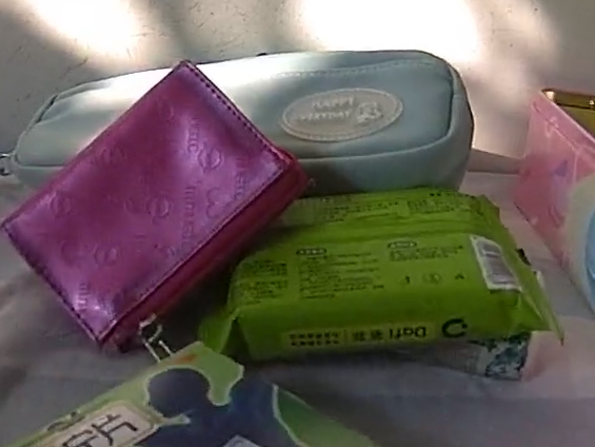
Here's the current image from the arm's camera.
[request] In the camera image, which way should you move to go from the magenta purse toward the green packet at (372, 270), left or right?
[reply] right
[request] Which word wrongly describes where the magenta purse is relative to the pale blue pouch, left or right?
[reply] right
